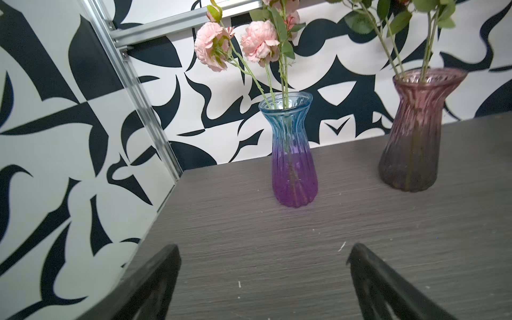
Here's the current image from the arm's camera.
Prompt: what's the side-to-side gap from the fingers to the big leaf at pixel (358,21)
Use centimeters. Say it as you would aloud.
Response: Eighteen centimetres right.

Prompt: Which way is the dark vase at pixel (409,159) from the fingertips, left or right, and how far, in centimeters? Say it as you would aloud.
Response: Twenty-nine centimetres right.

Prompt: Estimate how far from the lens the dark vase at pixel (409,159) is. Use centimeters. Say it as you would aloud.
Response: Thirty-five centimetres.

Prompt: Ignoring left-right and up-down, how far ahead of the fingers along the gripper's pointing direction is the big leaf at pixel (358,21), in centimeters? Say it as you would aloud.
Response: Thirty-five centimetres.

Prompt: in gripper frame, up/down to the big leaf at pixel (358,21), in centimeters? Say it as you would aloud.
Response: Fifteen centimetres up.

